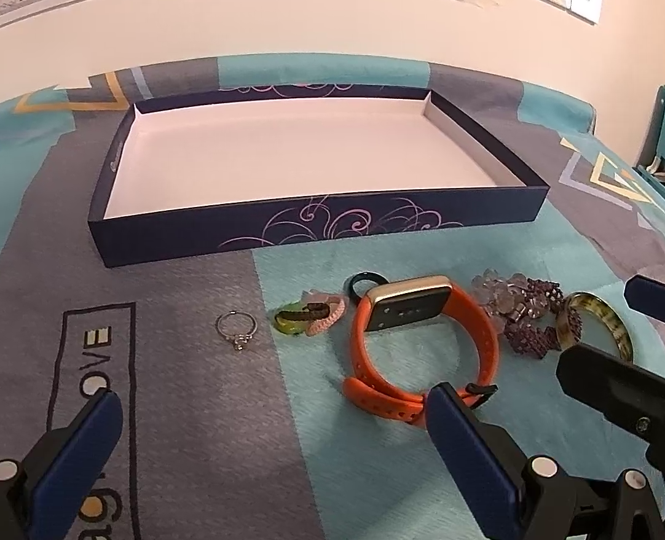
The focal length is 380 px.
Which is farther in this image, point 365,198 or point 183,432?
point 365,198

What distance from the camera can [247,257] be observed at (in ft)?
0.65

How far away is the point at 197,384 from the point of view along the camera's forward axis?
14.2cm

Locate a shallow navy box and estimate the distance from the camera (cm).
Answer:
(171, 240), 18.1 cm

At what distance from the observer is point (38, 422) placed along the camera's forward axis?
0.11 m

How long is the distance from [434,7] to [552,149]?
0.22m

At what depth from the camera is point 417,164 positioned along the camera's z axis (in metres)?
0.29

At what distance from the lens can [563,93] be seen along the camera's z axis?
1.637 feet

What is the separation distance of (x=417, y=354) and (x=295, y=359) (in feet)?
0.18

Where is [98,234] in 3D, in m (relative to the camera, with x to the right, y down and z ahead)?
(-0.117, -0.019, 0.163)

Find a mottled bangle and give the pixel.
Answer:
(598, 319)

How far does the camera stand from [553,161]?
1.161 feet

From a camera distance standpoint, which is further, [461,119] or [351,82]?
[351,82]

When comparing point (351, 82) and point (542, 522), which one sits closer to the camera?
point (542, 522)

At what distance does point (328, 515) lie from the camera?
11.2cm

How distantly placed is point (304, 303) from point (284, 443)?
6.5 cm

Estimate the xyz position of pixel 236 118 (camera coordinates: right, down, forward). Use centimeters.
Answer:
(-8.3, -13.9, 31.5)

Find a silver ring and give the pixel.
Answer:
(236, 328)

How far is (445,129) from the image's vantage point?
348 millimetres

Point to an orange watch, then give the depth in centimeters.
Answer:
(417, 341), 17.2 centimeters

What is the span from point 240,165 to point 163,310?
0.14 meters
